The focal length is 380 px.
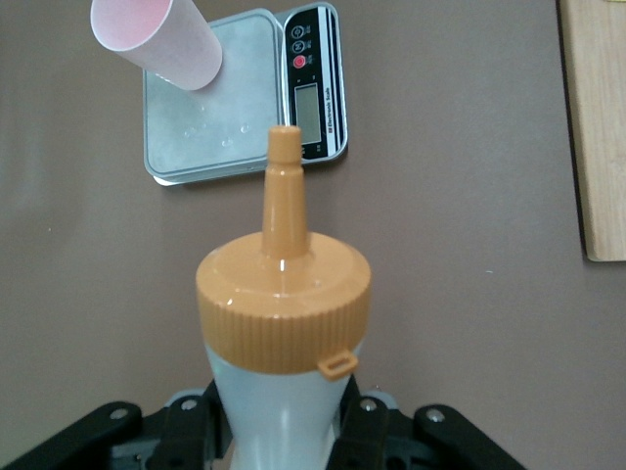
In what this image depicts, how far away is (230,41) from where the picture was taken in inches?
13.71

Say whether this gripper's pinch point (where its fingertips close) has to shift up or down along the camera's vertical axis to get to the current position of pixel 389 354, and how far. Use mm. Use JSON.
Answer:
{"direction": "down", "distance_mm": 41}

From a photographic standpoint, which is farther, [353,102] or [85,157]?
[85,157]

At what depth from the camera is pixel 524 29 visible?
0.31 metres

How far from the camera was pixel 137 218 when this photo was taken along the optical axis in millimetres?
412

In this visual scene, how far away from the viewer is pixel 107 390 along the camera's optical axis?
40.9cm

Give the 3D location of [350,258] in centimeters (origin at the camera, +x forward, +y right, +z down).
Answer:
(10.6, 1.0, 0.6)

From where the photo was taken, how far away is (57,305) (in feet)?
1.43

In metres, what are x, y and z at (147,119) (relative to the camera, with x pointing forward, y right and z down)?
(0.372, -0.166, -0.115)

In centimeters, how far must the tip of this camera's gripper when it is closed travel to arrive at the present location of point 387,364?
18.3

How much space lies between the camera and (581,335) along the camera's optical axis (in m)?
0.28

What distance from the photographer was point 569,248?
289 millimetres

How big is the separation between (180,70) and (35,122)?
28.2 cm

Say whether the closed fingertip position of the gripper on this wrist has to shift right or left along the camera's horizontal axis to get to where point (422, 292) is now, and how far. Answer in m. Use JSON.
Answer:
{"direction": "right", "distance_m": 0.101}

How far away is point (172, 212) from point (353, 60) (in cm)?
23.8

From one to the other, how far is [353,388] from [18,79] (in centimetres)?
58.7

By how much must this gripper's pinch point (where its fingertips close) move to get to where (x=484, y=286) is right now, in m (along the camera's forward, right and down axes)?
(0.142, 0.148, -0.020)

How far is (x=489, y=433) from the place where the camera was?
0.30m

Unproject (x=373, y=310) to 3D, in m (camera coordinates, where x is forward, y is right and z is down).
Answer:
(0.331, 0.050, 0.065)

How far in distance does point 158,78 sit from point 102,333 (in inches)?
10.96

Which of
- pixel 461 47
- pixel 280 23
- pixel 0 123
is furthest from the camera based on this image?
pixel 0 123

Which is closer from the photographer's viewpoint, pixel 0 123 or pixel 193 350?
pixel 193 350

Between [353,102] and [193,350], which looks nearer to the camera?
[353,102]

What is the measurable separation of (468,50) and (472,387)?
0.28 meters

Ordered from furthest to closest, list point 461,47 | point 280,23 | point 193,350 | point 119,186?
1. point 119,186
2. point 193,350
3. point 280,23
4. point 461,47

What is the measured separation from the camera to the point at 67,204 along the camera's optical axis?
0.44 m

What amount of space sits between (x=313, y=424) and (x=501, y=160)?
0.28m
